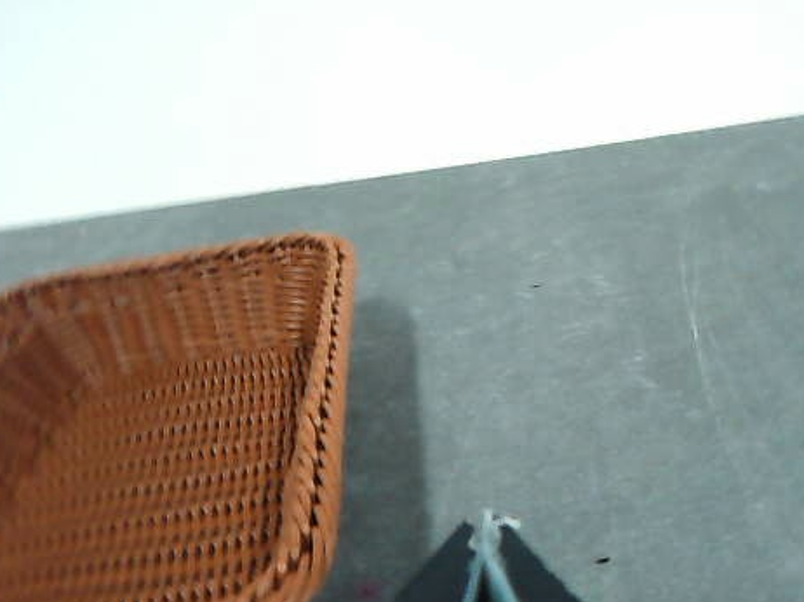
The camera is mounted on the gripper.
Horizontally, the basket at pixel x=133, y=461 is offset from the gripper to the left.
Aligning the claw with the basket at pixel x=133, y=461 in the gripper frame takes 16.6 centimetres left and 9.3 centimetres down.
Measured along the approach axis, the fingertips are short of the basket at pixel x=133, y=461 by 21.4 centimetres.
